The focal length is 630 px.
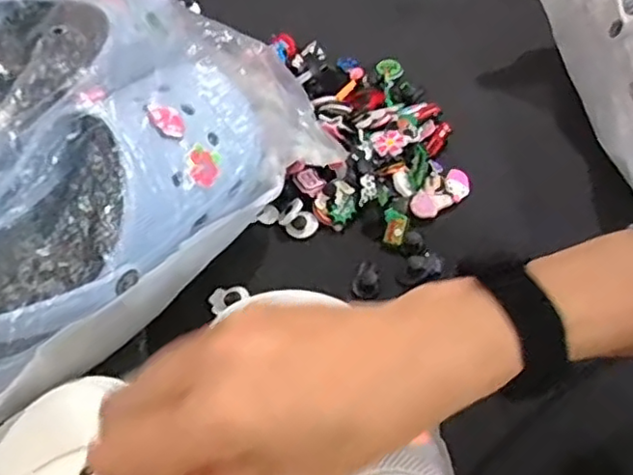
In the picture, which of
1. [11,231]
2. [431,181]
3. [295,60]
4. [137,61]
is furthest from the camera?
[295,60]

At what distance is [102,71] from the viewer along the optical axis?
0.40 m

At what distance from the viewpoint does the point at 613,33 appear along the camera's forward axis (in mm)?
481

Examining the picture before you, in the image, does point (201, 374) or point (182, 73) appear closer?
point (201, 374)

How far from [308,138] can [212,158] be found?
0.10 m

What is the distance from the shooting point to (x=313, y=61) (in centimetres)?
58.4

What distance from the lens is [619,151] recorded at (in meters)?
0.46

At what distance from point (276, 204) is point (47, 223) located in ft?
0.60

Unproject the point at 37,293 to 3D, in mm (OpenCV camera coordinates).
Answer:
(-134, 27, 347)

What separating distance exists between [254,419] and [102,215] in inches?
7.23

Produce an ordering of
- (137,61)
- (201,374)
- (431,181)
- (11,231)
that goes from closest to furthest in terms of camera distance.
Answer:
(201,374) < (11,231) < (137,61) < (431,181)

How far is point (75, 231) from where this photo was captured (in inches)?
14.18

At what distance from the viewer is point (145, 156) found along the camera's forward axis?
38.8 centimetres

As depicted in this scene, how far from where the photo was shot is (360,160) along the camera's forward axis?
490 millimetres

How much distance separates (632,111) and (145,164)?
1.138ft

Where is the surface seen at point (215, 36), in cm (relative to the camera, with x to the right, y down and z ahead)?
(-7.0, -14.5, 47.3)

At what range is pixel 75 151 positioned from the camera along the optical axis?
1.201ft

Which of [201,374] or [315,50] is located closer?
[201,374]

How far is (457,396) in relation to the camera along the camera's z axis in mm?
241

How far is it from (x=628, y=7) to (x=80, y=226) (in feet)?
1.40

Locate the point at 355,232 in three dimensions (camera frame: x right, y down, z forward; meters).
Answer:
(0.031, -0.004, 0.489)

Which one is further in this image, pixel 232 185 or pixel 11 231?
pixel 232 185

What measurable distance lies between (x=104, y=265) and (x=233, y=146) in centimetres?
11.8
